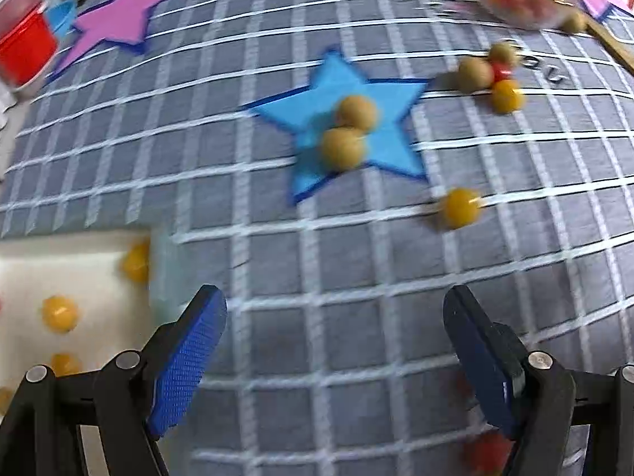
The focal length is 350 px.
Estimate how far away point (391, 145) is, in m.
0.214
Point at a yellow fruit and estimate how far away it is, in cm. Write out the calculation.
Position in the image: (460, 207)
Edges: (452, 189), (469, 223)
Size in the image = √((469 - 452)² + (223 - 189)²) = 38 px
Actual size ≈ 2.1 cm
Depth = focal length · actual size / size in the image = 350 · 2.1 / 38 = 19.3 cm
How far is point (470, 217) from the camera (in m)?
0.179
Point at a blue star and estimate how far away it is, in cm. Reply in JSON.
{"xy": [304, 110], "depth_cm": 23.0}
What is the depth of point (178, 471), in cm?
13.2
